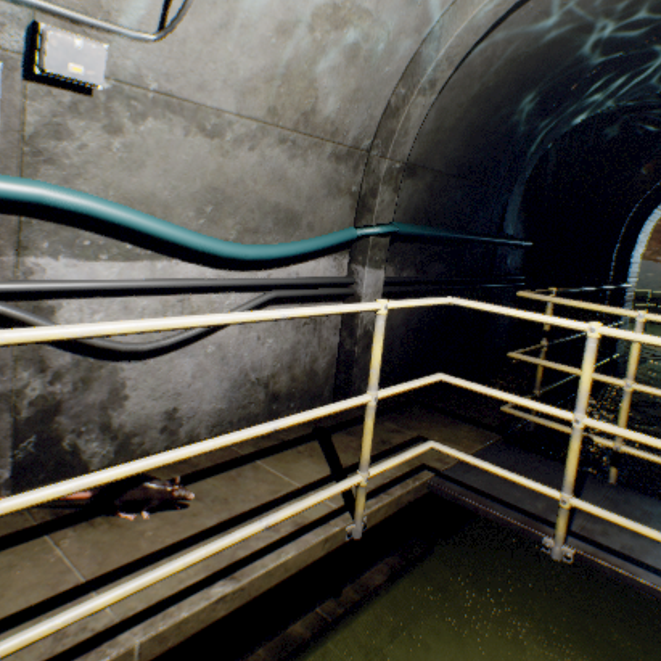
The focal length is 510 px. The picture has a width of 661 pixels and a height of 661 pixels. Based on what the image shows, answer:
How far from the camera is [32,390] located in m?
2.96

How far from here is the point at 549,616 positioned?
3713 millimetres

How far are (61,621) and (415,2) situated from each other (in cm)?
393

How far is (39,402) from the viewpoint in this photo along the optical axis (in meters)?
3.00

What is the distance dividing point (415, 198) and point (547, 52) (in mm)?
1844

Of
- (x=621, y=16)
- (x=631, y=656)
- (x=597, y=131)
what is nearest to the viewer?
(x=631, y=656)

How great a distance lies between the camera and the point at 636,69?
5314 millimetres

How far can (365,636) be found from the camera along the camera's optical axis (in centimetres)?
331

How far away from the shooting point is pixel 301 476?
3.40m

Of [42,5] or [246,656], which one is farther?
[246,656]

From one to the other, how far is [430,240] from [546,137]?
221 centimetres

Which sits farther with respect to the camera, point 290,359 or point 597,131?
point 597,131

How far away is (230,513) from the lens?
116 inches

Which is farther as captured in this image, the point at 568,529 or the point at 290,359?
the point at 290,359

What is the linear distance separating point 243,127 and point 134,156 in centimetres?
75

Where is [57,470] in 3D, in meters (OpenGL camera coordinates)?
(-1.54, -0.78, -3.16)

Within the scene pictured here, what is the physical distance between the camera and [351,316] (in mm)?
4540

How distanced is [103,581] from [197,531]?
0.49m

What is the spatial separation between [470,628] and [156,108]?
3.87 m

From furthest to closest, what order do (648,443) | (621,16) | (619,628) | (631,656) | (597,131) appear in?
(597,131) → (621,16) → (619,628) → (631,656) → (648,443)

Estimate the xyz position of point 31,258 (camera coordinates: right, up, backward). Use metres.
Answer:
(-1.52, 0.39, -2.78)

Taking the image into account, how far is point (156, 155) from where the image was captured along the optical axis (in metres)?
3.05

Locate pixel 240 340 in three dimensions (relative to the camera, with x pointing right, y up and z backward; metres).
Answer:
(-0.64, -0.05, -3.88)
